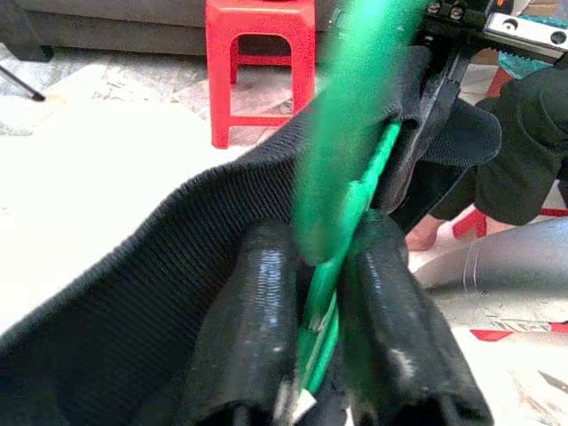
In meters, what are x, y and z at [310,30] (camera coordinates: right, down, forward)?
(0.058, -0.451, 0.883)

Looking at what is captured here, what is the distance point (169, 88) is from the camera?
1.206 m

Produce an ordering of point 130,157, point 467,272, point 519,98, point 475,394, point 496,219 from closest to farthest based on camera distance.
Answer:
point 475,394, point 467,272, point 519,98, point 496,219, point 130,157

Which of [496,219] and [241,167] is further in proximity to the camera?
[496,219]

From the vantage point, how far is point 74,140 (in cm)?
105.5

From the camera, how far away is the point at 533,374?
804 mm

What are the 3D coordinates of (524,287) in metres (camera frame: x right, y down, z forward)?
(0.204, 0.065, 0.305)

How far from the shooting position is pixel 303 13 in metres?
0.855

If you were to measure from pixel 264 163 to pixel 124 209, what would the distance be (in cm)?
94.8

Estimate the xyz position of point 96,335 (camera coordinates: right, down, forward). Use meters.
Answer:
(-0.041, 0.027, 0.077)

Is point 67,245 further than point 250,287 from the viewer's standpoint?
Yes

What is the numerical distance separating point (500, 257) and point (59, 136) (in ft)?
3.855

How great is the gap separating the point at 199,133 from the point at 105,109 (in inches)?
12.61

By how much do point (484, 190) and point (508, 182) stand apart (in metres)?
0.050

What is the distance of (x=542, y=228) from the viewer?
0.311m

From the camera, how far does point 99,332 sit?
0.253 ft

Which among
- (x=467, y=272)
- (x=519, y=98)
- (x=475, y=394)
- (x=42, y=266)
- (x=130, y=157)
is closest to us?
(x=475, y=394)

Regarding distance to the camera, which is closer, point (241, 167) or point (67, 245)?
point (241, 167)

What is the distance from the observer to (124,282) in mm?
78

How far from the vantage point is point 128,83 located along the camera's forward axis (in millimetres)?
1205

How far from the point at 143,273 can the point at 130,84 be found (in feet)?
4.286

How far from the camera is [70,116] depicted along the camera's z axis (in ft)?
3.624
